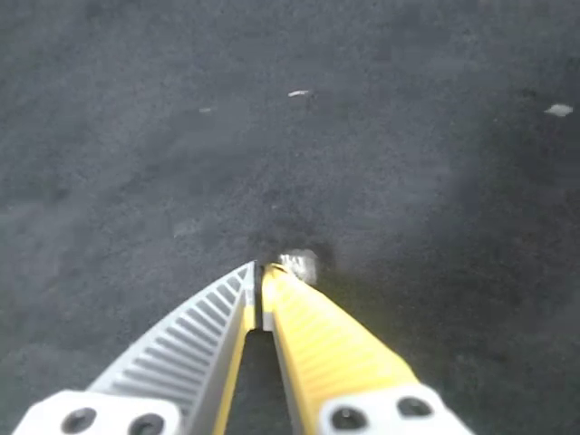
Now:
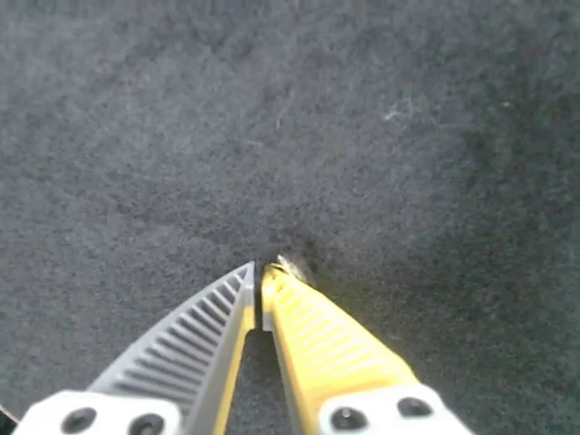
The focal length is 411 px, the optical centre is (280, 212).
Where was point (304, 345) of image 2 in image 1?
moved
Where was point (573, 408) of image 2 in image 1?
out of view
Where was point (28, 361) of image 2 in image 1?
out of view
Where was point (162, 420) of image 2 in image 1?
on the gripper
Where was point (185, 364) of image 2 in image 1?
moved
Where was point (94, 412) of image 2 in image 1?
on the gripper
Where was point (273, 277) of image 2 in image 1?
moved
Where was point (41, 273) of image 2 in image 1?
out of view
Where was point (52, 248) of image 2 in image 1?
out of view
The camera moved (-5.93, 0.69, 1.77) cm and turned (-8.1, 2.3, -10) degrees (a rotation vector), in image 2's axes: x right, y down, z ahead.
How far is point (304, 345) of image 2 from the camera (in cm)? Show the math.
Same point in image 1: it moved, so can't triangulate
Depth ≈ 8.8 cm
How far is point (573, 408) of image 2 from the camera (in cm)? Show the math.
Same point in image 1: out of view, so can't triangulate
Depth ≈ 12.5 cm
